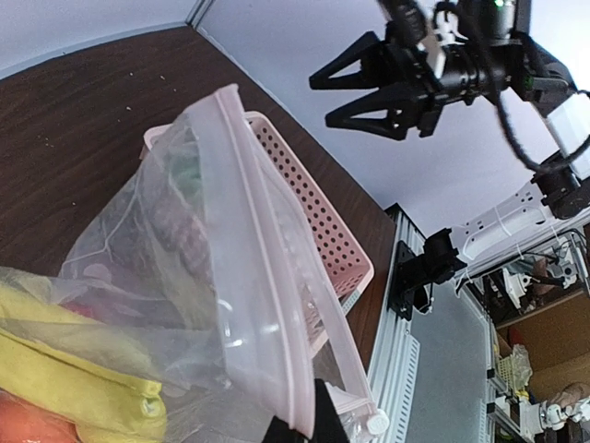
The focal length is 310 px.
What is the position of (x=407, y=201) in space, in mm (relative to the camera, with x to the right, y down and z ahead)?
(272, -77, 771)

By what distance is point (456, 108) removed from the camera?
0.589 m

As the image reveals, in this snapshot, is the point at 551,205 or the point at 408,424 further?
the point at 408,424

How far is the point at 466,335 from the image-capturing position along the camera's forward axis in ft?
2.443

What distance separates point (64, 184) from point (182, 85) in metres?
0.294

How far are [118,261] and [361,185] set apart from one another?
0.627 metres

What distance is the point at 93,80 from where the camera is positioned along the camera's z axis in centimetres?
35.8

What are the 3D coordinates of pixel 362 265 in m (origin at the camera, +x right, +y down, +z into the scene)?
(0.087, 0.049, 0.443)

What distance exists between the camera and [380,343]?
501mm

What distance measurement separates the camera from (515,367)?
115.1 centimetres

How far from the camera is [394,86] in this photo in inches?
8.94

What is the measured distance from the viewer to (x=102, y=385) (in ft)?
0.623

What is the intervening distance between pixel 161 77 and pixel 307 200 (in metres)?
0.332

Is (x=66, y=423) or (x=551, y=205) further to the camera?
(x=551, y=205)

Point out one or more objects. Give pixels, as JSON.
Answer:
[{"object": "bag", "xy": [212, 240]}, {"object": "basket", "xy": [313, 212]}]

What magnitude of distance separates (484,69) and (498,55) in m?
0.026

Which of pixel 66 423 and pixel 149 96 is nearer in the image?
pixel 66 423

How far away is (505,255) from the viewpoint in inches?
29.10
